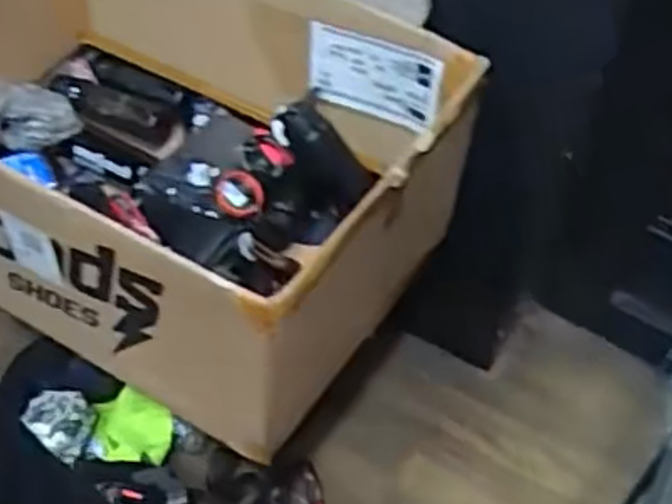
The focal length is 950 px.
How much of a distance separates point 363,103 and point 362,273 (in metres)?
0.333

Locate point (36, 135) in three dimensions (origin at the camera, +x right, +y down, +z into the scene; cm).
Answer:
(-45.8, -17.8, 145.2)

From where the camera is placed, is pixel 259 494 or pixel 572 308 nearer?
pixel 259 494

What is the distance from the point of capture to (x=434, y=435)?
5.537 ft

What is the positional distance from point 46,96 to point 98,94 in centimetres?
19.3

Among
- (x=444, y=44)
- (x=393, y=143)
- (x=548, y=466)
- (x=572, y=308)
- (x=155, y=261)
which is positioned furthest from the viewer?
(x=572, y=308)

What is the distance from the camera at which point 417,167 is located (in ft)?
3.624

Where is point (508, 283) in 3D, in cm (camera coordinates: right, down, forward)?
(34.2, 6.2, 189.3)

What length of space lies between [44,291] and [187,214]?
0.842ft

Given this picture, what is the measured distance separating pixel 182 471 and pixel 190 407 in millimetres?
474

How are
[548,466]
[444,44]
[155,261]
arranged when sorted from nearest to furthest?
1. [155,261]
2. [444,44]
3. [548,466]

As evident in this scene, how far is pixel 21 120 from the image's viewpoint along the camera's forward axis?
1.448 m

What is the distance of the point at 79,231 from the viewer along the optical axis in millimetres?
1056

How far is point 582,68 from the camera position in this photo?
54.29 inches

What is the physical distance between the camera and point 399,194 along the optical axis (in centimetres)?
111.0

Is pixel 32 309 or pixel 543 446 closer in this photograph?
pixel 32 309

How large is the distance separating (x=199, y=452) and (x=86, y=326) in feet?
1.635

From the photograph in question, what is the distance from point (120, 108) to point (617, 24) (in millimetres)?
815

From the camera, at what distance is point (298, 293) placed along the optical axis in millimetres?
933

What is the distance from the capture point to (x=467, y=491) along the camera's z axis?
162.1cm

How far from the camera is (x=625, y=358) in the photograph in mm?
1764

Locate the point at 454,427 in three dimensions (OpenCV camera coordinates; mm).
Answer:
(212, 314, 1690)

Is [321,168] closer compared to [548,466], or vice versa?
[321,168]
